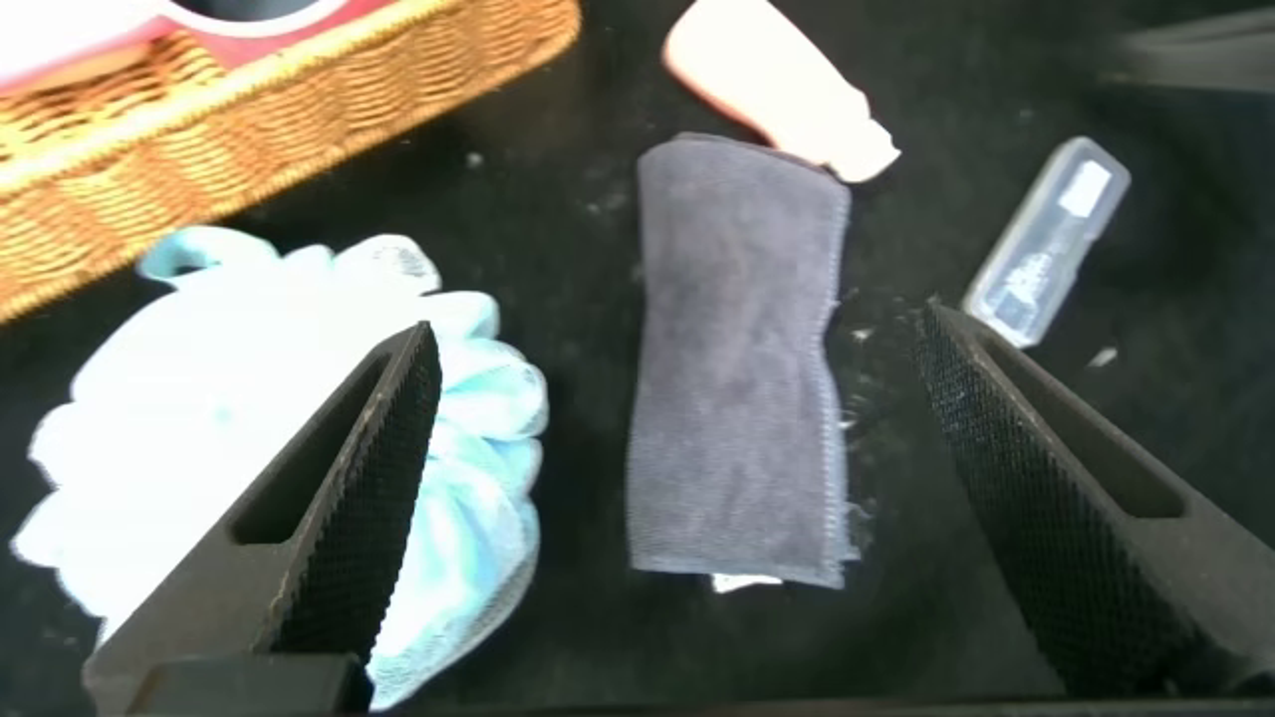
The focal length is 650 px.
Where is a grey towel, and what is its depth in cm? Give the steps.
Location: (738, 451)
Opposite edges: (740, 144), (740, 572)
Size in the image = 572 - 144 = 428 px
Physical size ≈ 17.2 cm
Depth = focal length × physical size / size in the image = 650 × 17.2 / 428 = 26.1 cm
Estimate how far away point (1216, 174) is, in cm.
36.4
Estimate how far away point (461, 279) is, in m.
0.272
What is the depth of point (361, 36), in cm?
21.8
